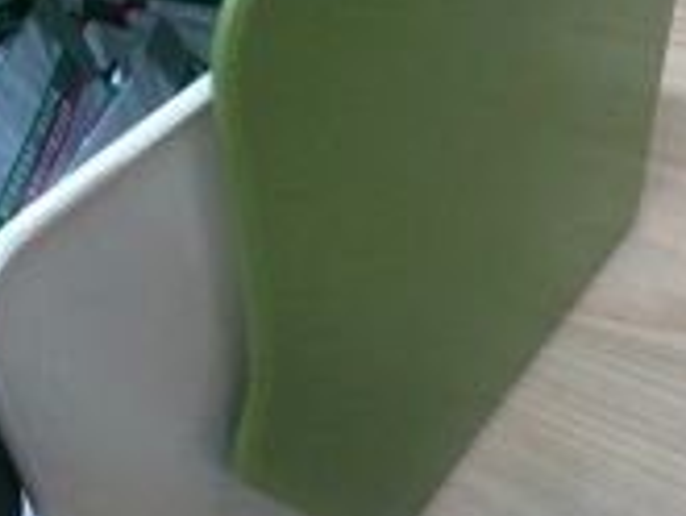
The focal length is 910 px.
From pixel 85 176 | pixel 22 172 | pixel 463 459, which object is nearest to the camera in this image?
pixel 85 176

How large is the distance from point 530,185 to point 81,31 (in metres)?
0.095

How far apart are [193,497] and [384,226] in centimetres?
4.6

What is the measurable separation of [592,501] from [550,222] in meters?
0.058

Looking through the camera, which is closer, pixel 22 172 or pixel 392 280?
pixel 392 280

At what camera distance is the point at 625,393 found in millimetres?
206

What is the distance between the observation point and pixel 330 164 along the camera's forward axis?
0.368 feet

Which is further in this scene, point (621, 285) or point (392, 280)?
point (621, 285)

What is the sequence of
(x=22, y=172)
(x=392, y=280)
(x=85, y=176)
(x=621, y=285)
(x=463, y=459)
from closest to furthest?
(x=85, y=176) < (x=392, y=280) < (x=22, y=172) < (x=463, y=459) < (x=621, y=285)

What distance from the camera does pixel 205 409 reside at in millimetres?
109

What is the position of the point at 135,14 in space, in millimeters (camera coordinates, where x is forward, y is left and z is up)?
(184, 42, 48)

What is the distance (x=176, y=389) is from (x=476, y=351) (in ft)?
0.304

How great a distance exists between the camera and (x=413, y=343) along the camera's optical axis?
0.153 m

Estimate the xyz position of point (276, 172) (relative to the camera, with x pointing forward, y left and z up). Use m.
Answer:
(0.099, 0.007, 0.009)

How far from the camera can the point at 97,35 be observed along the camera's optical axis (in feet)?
0.615

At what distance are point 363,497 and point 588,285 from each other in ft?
0.319

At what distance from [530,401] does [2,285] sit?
15.3 cm

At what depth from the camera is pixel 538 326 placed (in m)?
0.207

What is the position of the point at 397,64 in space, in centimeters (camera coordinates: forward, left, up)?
(11.8, -0.7, 2.4)

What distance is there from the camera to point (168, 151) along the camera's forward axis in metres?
0.084

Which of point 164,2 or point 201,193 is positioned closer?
point 201,193

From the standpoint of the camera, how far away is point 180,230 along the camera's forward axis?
8.9 cm

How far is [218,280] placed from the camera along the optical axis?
0.103m
